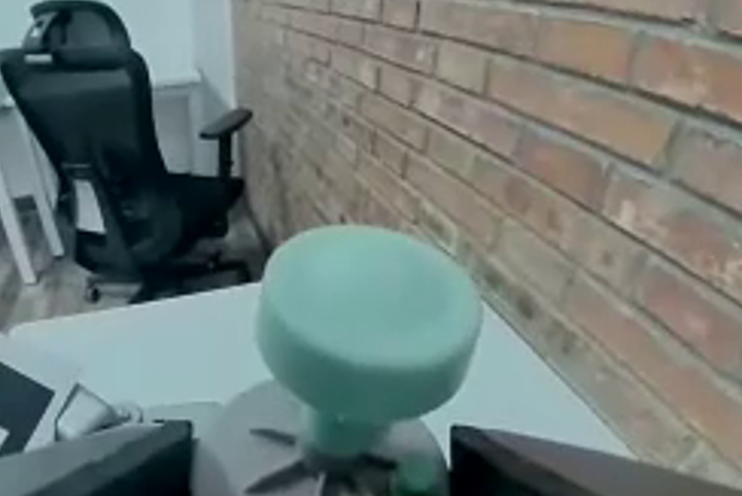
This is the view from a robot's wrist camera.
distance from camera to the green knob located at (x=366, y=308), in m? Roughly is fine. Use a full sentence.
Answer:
In camera coordinates, the green knob located at (x=366, y=308) has a depth of 0.07 metres.
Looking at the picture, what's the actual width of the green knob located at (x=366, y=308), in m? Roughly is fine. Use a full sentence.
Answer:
The real width of the green knob located at (x=366, y=308) is roughly 0.03 metres.
